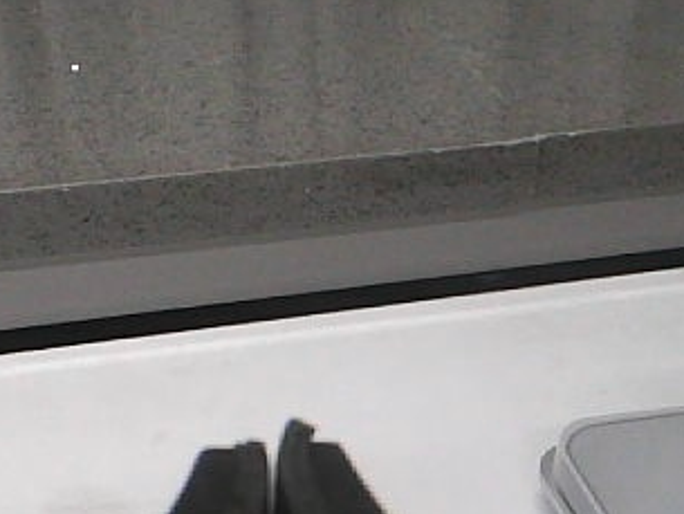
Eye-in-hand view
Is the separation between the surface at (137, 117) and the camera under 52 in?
Yep
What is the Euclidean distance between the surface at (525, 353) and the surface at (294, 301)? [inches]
I'd say 5.0 in.
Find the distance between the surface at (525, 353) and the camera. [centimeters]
58.1 cm.
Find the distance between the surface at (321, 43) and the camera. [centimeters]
Somewhere near 70.5 cm.
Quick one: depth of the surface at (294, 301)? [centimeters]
About 60.6 cm.
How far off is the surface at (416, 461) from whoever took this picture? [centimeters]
It's 50.3 cm away.
